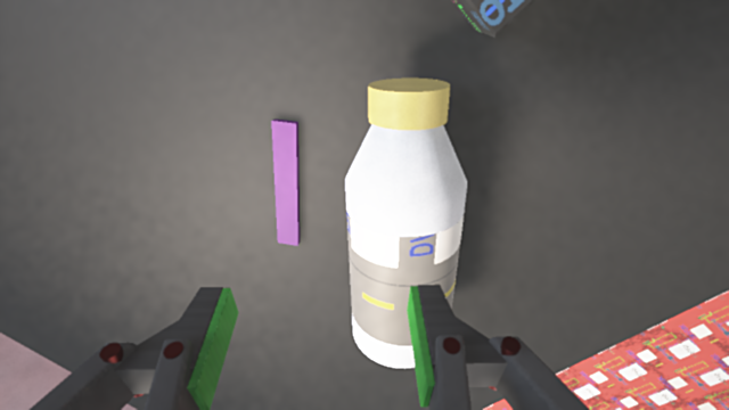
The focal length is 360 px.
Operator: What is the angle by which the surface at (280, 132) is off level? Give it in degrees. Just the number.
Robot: 0
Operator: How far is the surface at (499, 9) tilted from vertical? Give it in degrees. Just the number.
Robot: 90
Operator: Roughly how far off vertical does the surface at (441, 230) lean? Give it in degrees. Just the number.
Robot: 52
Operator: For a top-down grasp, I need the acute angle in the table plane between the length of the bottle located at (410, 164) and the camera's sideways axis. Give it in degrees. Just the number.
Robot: 89
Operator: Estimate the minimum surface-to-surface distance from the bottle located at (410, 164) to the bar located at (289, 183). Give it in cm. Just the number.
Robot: 3
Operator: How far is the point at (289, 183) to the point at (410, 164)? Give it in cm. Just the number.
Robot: 8
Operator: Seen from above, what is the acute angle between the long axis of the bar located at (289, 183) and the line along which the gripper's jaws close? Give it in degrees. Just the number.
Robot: 86
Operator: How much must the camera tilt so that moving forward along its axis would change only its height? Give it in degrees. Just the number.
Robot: 30
